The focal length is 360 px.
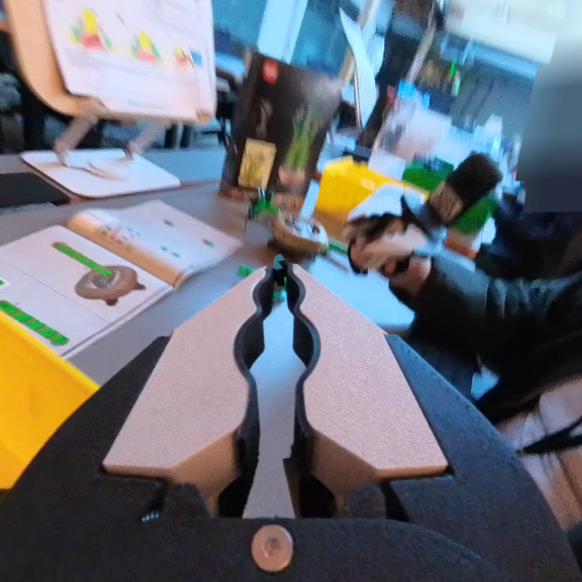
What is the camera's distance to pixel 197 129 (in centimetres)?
329.4

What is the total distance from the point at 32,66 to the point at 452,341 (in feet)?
2.125

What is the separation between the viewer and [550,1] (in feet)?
16.829

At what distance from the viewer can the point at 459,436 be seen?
2.73 inches

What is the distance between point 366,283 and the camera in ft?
2.078

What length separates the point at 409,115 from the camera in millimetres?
1614

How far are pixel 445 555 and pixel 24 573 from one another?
6.0 centimetres

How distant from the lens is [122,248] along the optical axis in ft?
1.478

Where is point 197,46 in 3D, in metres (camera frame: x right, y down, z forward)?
(-0.163, -0.420, 0.621)

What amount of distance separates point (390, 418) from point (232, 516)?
9.06 inches

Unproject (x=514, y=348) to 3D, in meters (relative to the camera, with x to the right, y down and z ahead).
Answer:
(0.323, 0.084, 0.522)

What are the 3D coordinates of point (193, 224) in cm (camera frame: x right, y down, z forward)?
(-16.4, -11.1, 59.8)

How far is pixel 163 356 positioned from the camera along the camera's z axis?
88mm

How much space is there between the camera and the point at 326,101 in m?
0.716

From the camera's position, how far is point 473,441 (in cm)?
6.9
